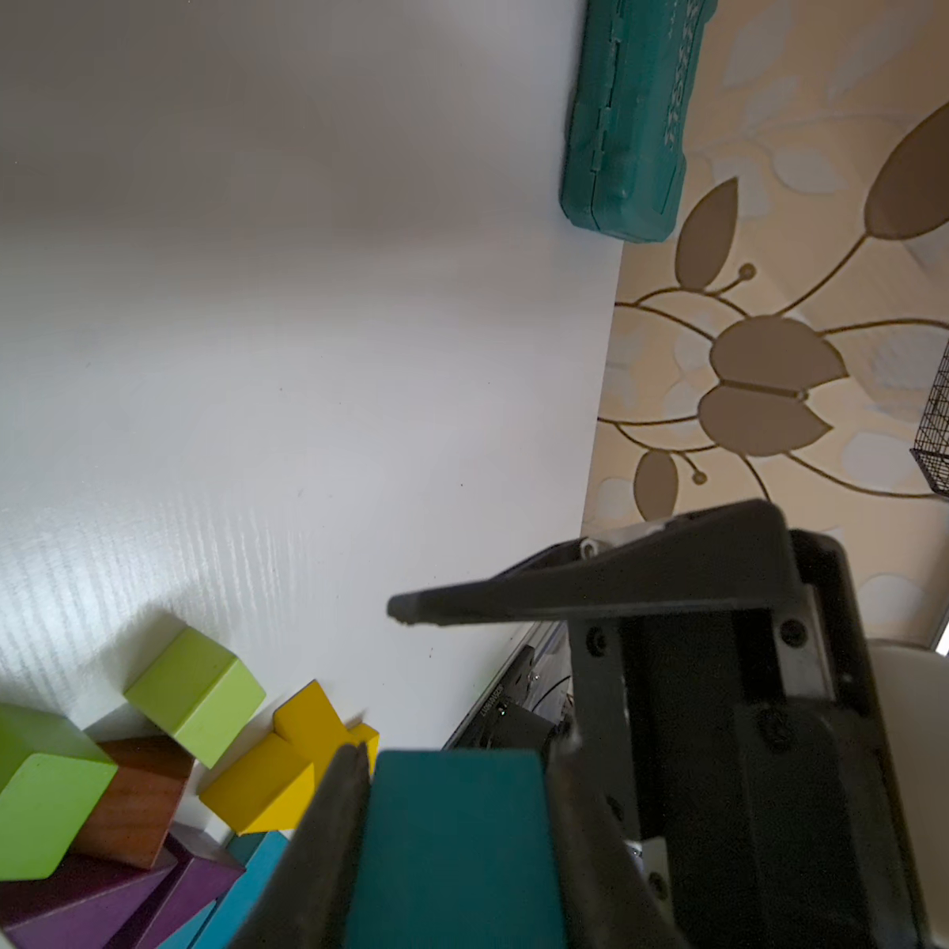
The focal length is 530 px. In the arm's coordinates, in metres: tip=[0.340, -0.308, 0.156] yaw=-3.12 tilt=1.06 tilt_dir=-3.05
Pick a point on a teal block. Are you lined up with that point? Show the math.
Teal block: at (455, 847)
Spot straight below the gripper: (53, 558)
Offset right in the picture ~ -0.015 m (as if seen from straight overhead; perspective puts the point's pixel right of the landing spot)
Offset up in the picture ~ 0.007 m (as if seen from straight overhead; perspective puts the point's pixel below the landing spot)
Picture right, in the arm's axes = (cos(yaw), sin(yaw)) = (cos(-3.12), sin(-3.12)) = (-1.000, -0.022)
Picture up, in the arm's axes = (-sin(yaw), cos(yaw)) = (0.022, -1.000)
Move = offset right * picture right + offset up * picture up = -0.015 * (-1.000, -0.022) + 0.007 * (0.022, -1.000) = (0.015, -0.007) m
Target = tip + move = (0.340, -0.308) + (0.015, -0.007) = (0.355, -0.315) m
Distance to move = sqrt(0.015**2 + (-0.007)**2) = 0.017 m
Lined up (within 0.02 m)? 0.017 < 0.02, so yes
